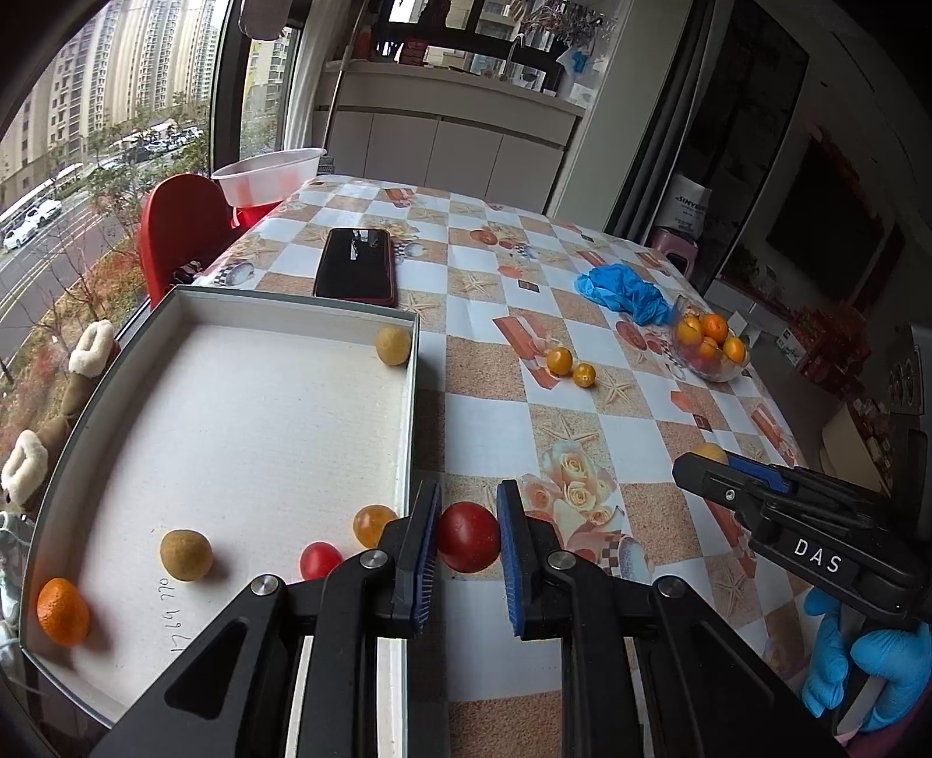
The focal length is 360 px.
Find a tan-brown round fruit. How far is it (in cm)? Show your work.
Location: (393, 343)
Endpoints: (393, 326), (393, 365)
Size in pixels = 365 - 326 = 39 px
Physical size ~ 2.8 cm
Distance = focal length * physical size / size in pixels = 360 * 2.8 / 39 = 25.8 cm
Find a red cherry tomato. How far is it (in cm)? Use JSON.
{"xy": [318, 559], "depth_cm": 13.9}
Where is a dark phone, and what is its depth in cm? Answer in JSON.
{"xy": [357, 262], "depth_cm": 33.9}
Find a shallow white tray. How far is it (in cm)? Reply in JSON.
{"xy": [250, 419], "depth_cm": 19.6}
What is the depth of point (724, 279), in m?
1.975
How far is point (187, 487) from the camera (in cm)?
15.2
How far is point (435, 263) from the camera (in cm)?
39.0
